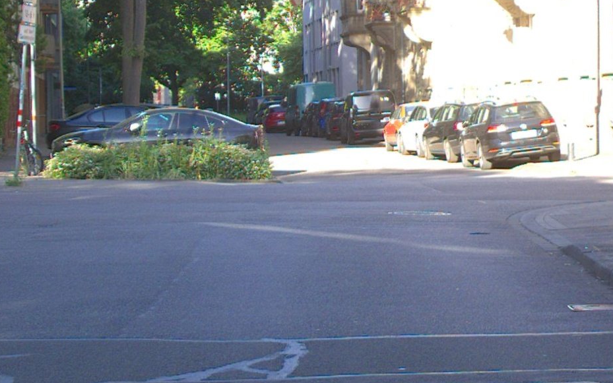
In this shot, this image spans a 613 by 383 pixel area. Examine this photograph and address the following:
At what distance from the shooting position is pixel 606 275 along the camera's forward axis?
18.8 m

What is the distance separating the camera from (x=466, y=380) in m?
12.0

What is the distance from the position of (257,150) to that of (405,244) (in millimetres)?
20462

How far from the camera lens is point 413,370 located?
41.3 feet

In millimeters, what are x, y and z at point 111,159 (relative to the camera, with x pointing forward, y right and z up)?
(42138, -3611, 589)

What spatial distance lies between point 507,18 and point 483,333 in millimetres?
62022

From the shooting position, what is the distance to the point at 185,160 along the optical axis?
42582 mm

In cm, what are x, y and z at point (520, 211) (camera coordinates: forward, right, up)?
(2803, 266, -24)

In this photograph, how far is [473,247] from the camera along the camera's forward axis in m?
21.9

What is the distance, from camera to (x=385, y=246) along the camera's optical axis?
21.7m

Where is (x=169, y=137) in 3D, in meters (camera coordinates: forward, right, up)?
(47.08, -2.83, 1.12)

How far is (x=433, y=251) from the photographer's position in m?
21.3

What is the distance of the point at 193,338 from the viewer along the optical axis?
14331mm

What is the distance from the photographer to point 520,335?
1417 cm
